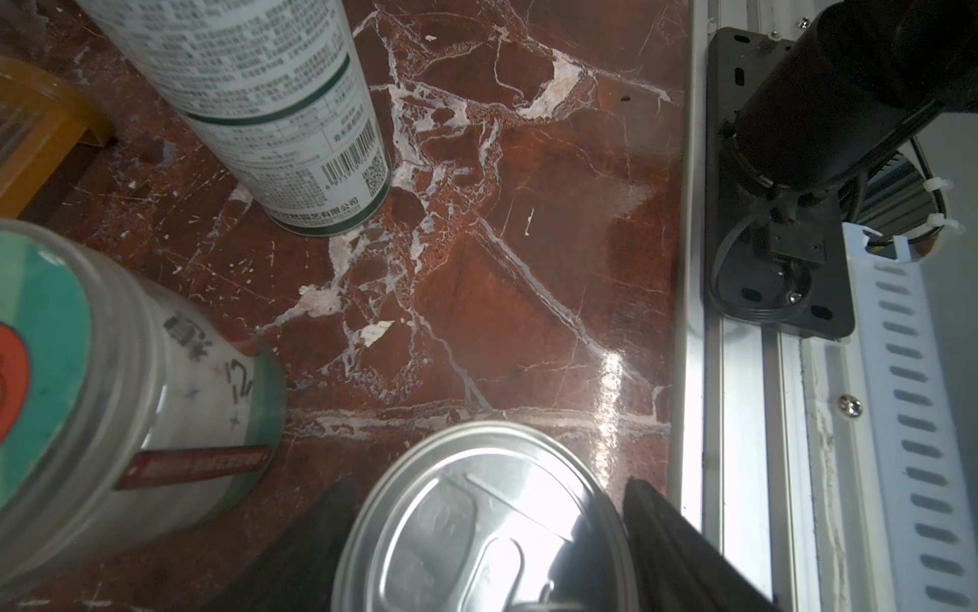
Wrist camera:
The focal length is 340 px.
Operator: State the lateral offset of the tall tin @ (252, 67) with respect to the gripper tips. Give it in inches.
Robot: left: 2.8 inches
Operator: How far does the hand need to go straight ahead to be even with the tall tin @ (252, 67)? Give it in inches.
Robot: about 2.5 inches
Operator: In the gripper's own coordinates, how far up or down is the tall tin @ (252, 67) from its approach axis? Give it in inches.
Robot: up: 4.0 inches
